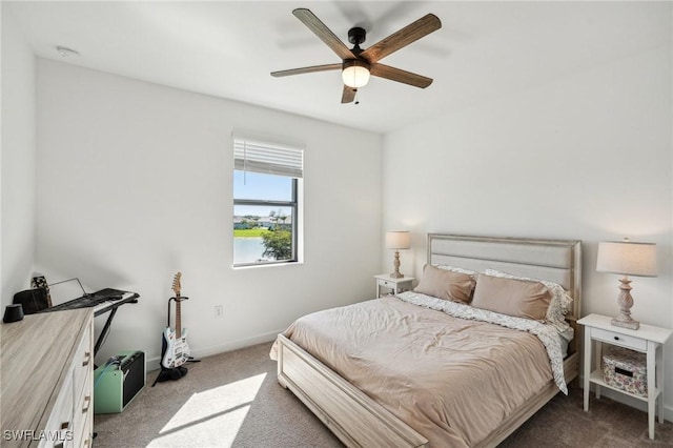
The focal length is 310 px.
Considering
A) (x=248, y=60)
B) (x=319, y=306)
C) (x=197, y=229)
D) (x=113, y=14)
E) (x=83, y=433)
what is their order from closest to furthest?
1. (x=83, y=433)
2. (x=113, y=14)
3. (x=248, y=60)
4. (x=197, y=229)
5. (x=319, y=306)

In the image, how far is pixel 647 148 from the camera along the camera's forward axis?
2352 millimetres

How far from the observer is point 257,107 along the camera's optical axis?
3.45 meters

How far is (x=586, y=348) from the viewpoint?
2.35 meters

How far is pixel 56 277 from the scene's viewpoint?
2484 mm

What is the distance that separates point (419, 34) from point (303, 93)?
1648 millimetres

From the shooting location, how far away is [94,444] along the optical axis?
1.92m

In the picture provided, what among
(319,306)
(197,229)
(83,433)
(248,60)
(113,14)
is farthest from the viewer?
(319,306)

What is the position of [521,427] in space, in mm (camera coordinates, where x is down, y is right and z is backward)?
(1411, 1279, -2127)

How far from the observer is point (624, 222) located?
96.2 inches

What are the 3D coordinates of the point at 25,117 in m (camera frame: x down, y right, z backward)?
(-0.75, -2.18, -2.15)

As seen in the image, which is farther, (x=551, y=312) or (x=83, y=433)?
(x=551, y=312)

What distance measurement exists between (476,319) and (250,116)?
3.04 m

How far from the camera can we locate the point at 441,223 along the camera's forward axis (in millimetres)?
3809

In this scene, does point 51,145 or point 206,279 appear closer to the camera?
point 51,145

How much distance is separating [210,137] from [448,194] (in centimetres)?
277

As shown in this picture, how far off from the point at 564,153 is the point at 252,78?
289 cm

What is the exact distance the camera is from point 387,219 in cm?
455

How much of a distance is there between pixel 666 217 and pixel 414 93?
2237 mm

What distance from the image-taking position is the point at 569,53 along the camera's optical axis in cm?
234

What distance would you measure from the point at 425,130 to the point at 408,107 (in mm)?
590

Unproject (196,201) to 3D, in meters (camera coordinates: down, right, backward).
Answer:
(-0.23, -1.42, -3.10)

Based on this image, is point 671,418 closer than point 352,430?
No
